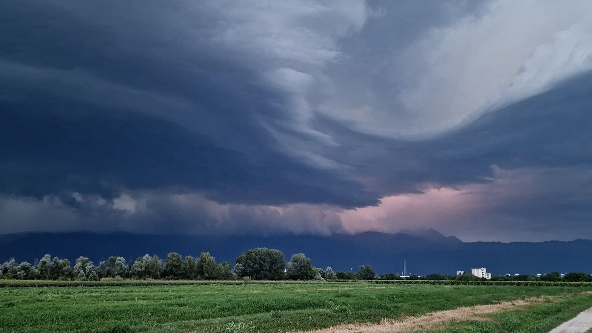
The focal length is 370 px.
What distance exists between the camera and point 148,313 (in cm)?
3009

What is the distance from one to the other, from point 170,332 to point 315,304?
19.8 m

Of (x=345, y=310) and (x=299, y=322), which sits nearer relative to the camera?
(x=299, y=322)

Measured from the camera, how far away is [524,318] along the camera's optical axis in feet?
102

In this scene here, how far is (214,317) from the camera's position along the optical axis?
101 feet

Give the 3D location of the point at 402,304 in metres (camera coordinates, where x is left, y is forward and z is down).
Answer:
(-12.59, 43.78, 16.44)

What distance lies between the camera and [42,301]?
3594cm

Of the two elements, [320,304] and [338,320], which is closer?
[338,320]

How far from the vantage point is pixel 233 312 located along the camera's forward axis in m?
33.4

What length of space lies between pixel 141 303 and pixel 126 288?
41177 mm

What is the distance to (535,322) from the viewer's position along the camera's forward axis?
96.9ft

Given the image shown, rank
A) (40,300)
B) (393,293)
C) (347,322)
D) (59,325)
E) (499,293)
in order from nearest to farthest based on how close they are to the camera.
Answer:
1. (59,325)
2. (347,322)
3. (40,300)
4. (393,293)
5. (499,293)

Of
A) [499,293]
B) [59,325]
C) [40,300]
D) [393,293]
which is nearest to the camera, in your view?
[59,325]

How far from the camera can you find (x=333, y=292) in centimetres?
5384

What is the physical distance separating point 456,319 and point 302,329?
14.0 m

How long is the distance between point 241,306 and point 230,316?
16.8 feet

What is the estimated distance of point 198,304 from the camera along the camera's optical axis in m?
35.8

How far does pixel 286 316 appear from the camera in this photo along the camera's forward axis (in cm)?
2953

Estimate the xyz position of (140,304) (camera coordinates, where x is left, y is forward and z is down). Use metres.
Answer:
(14.28, 33.78, 12.69)

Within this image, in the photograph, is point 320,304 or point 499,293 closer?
point 320,304

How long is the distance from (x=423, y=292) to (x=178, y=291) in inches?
1661

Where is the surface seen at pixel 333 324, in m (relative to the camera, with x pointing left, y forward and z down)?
(-2.94, 29.12, 12.50)

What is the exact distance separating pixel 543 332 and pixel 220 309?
25.5 metres
